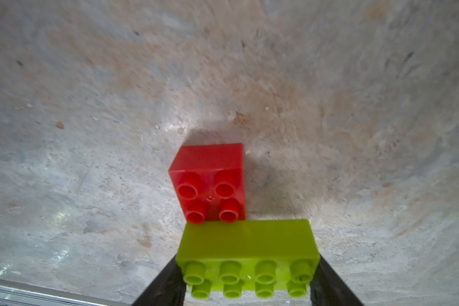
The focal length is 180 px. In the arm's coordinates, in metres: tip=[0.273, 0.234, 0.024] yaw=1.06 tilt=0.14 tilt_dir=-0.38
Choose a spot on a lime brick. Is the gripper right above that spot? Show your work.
Lime brick: pixel (246, 244)
Where the gripper would land: (245, 258)
Error right in the image ≈ 0.001 m
Error up in the image ≈ 0.021 m
Image right, in the arm's axes = (cos(yaw), sin(yaw)) = (cos(1.06), sin(1.06)) = (0.489, 0.872)
Image up, in the arm's axes = (-sin(yaw), cos(yaw)) = (-0.872, 0.489)
Move = error right · image right + error up · image up = 0.001 · (0.489, 0.872) + 0.021 · (-0.872, 0.489) = (-0.018, 0.011) m
New position = tip + move = (0.273, 0.234) + (-0.018, 0.011) = (0.255, 0.245) m
Length of the move = √((-0.018)² + 0.011²) = 0.021 m
Lined up (within 0.02 m)? 0.021 ≥ 0.02, so no
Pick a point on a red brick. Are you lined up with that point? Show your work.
Red brick: pixel (210, 182)
Where the gripper would land: (245, 258)
Error right in the image ≈ -0.014 m
Error up in the image ≈ 0.046 m
Image right, in the arm's axes = (cos(yaw), sin(yaw)) = (cos(1.06), sin(1.06)) = (0.489, 0.872)
Image up, in the arm's axes = (-sin(yaw), cos(yaw)) = (-0.872, 0.489)
Move = error right · image right + error up · image up = -0.014 · (0.489, 0.872) + 0.046 · (-0.872, 0.489) = (-0.047, 0.010) m
New position = tip + move = (0.273, 0.234) + (-0.047, 0.010) = (0.226, 0.244) m
Length of the move = √((-0.047)² + 0.010²) = 0.048 m
Lined up (within 0.02 m)? 0.048 ≥ 0.02, so no
